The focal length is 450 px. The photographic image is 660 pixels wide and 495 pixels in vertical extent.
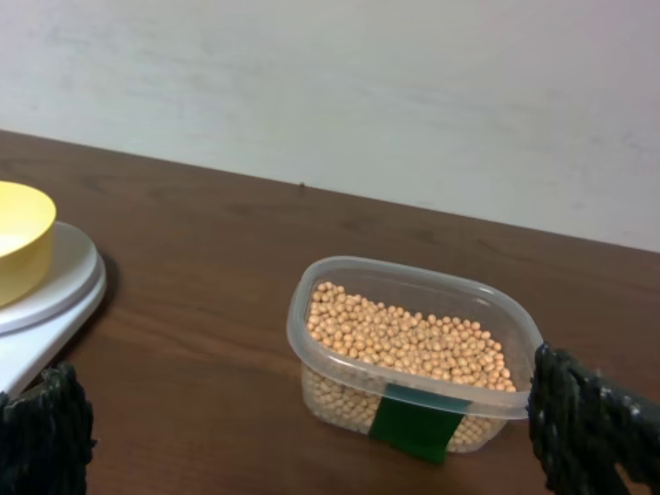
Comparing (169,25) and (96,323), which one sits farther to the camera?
(169,25)

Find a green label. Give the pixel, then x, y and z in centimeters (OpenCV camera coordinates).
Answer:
[420, 422], at (5.2, 10.2, 26.4)

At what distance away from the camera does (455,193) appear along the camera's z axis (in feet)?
1.99

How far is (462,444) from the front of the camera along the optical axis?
27.9 cm

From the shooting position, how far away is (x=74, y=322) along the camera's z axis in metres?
0.30

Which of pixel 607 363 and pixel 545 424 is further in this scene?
pixel 607 363

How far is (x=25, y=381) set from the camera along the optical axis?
257 millimetres

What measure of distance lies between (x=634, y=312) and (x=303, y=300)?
15.27 inches

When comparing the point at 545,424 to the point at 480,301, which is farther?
the point at 480,301

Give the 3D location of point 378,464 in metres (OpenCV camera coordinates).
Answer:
(0.030, 0.133, 0.277)

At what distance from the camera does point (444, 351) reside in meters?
0.30

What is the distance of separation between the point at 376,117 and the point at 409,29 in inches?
4.16

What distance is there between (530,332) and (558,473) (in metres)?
0.23

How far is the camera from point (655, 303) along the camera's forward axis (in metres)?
0.51

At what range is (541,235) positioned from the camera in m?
0.61

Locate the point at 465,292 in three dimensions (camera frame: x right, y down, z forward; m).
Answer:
(0.098, 0.032, 0.332)

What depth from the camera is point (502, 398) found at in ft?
0.80

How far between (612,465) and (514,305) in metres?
0.26
